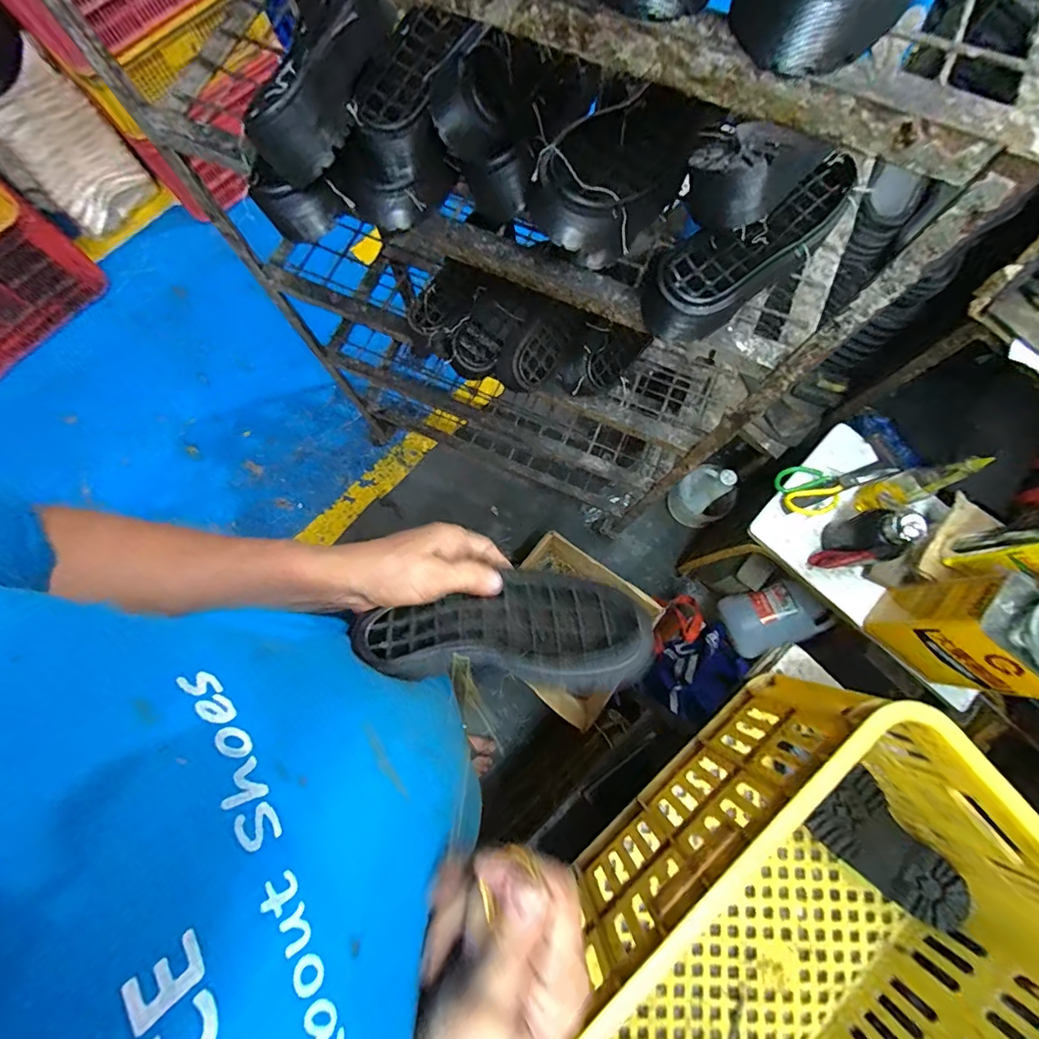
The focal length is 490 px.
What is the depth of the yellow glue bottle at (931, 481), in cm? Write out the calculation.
Edge pixels: (852, 508), (993, 458)
Actual span: about 24.7 cm
Span in the image = sqrt((993 - 852)^2 + (508 - 458)^2) = 150 px
Depth = focal length * actual span / span in the image = 490 * 24.7 / 150 = 80.7 cm
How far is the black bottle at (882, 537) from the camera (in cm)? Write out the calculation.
Edge pixels: (821, 533), (925, 535)
Actual span: about 17.5 cm
Span in the image = sqrt((925 - 821)^2 + (535 - 533)^2) = 104 px
Depth = focal length * actual span / span in the image = 490 * 17.5 / 104 = 82.5 cm
